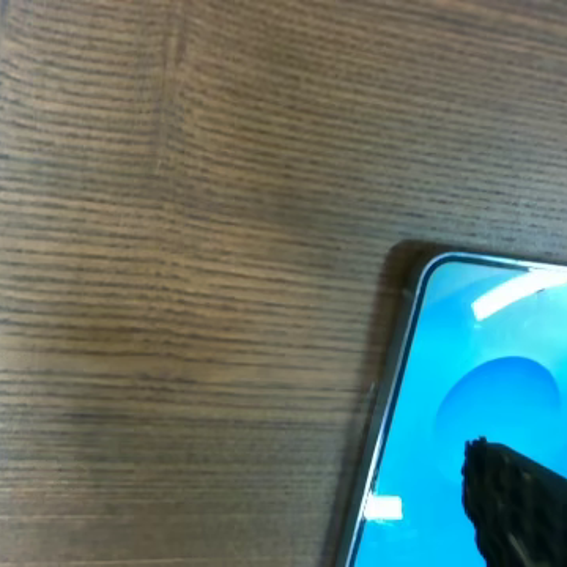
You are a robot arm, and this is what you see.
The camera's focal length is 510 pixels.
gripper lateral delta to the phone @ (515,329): 8 centimeters right.
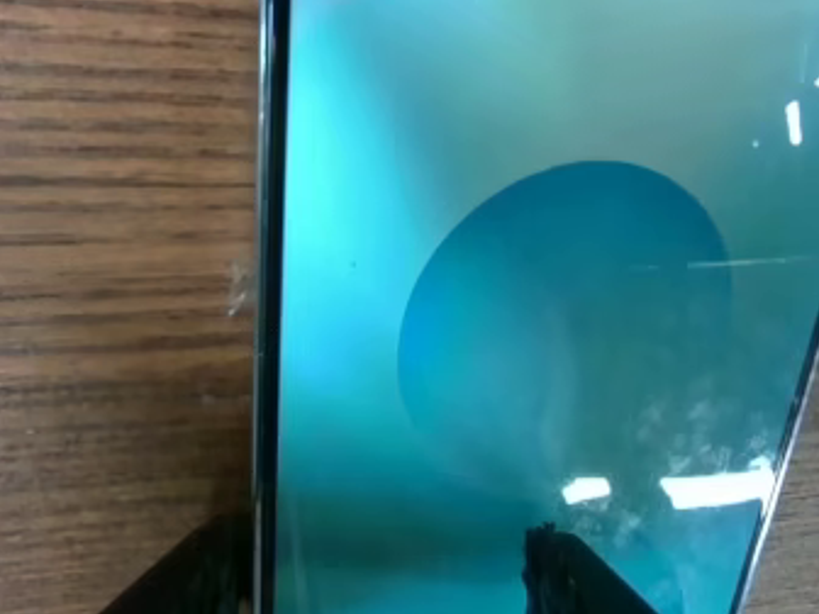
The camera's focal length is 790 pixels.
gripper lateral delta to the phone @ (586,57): 2 centimeters right.
